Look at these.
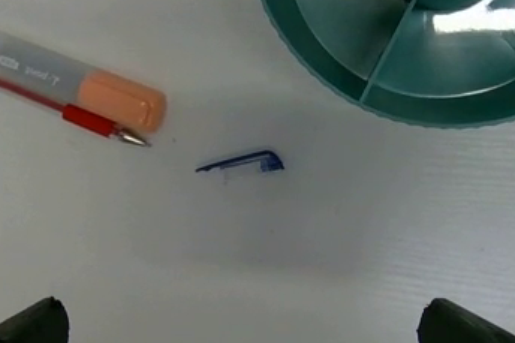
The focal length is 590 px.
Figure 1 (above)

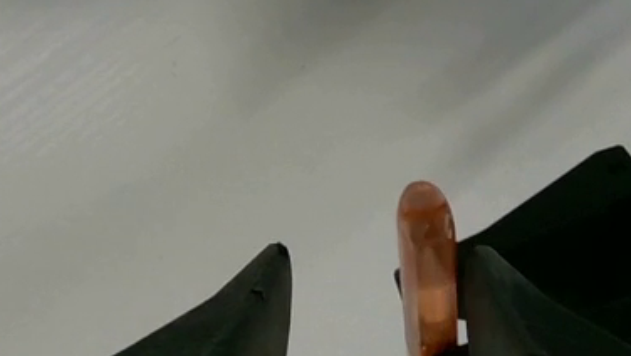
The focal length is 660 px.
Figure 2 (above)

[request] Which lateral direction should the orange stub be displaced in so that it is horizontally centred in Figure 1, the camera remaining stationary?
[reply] Right
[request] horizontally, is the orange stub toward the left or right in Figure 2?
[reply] Right
